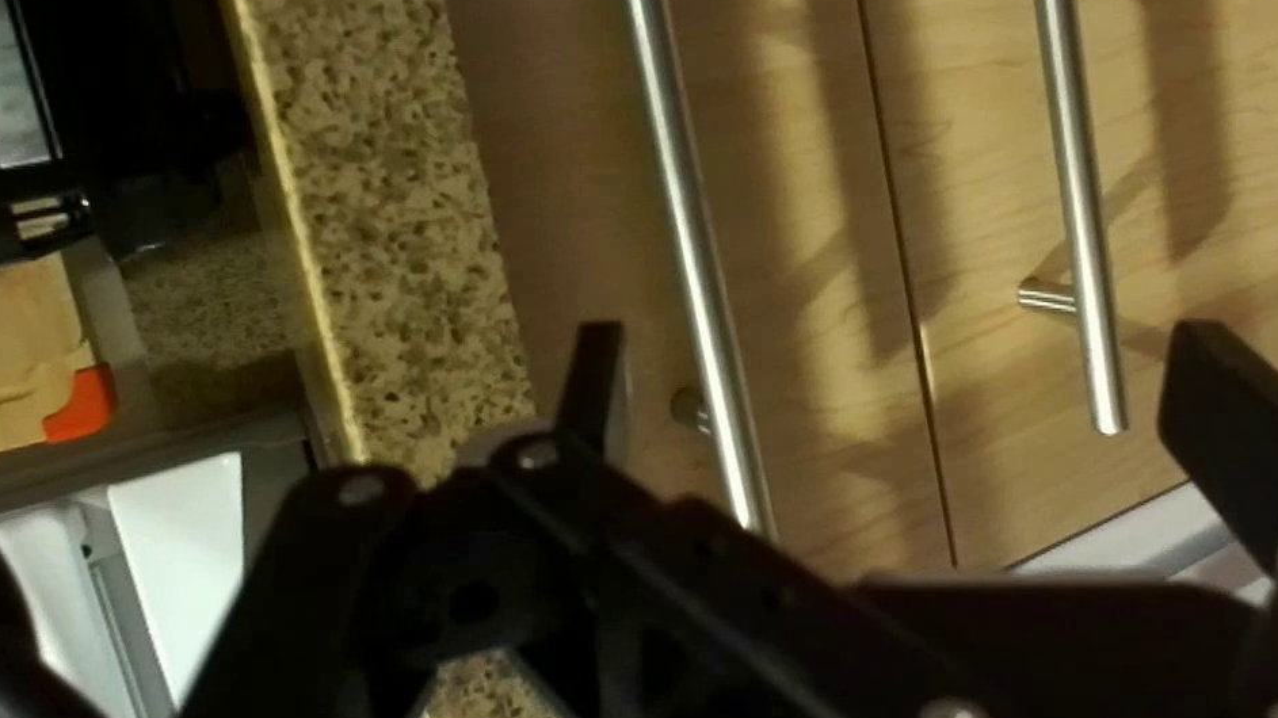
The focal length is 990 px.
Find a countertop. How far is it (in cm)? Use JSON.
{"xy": [376, 103], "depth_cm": 20.3}
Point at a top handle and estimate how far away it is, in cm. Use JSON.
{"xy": [674, 142], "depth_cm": 23.4}
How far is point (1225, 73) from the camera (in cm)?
36.1
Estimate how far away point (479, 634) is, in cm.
11.4
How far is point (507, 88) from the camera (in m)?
0.25
